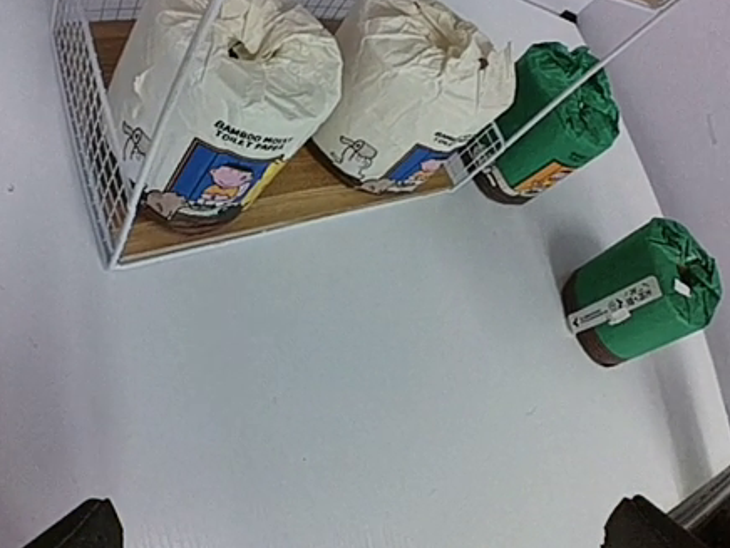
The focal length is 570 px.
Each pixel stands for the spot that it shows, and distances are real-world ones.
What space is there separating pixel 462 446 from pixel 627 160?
0.515 metres

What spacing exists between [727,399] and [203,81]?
0.739 metres

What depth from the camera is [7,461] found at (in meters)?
0.251

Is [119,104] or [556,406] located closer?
[119,104]

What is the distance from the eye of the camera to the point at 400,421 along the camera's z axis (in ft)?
1.272

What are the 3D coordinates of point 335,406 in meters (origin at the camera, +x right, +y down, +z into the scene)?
(-0.019, 0.086, 0.367)

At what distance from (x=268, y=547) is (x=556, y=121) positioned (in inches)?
15.02

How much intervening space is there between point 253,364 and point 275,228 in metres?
0.097

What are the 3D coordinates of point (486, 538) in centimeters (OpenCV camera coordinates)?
(8.9, 19.6, 38.6)

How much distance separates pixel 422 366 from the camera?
0.414 m

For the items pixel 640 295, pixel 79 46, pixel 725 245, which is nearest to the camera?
pixel 79 46

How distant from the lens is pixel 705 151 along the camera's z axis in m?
0.697

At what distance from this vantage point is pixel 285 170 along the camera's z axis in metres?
0.401

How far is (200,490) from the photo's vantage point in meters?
0.302

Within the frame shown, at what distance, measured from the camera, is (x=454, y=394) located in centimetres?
42.0

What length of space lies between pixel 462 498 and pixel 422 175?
0.238m

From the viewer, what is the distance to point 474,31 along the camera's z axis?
1.219 ft

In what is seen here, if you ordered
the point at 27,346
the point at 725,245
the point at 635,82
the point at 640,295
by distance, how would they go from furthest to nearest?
the point at 635,82 > the point at 725,245 > the point at 640,295 > the point at 27,346

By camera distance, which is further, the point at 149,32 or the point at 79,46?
the point at 79,46

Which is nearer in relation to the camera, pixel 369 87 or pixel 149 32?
pixel 149 32

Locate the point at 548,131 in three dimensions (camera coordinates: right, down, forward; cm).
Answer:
(15.4, -11.8, 45.1)

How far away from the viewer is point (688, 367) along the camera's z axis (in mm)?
617

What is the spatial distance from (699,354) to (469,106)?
514 mm
